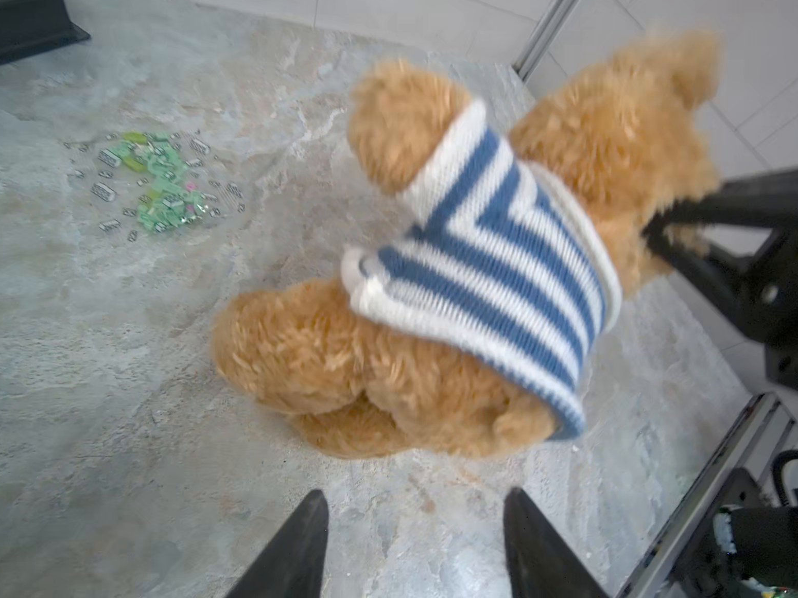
- Is the teddy bear situated within 2.3 cm of the tips of the gripper's fingers, straight-line? Return a boolean.
= false
- Should the gripper go up or down in the frame to approach the blue-and-white striped knitted sweater @ 498,279?
= up
- State which side of the image the blue-and-white striped knitted sweater @ 498,279 should be moved toward to align with the gripper.
= left
- Suppose the gripper extends 10 cm forward. Do the fingertips end up beyond the point level with the blue-and-white striped knitted sweater @ 498,279? Return a boolean.
= true
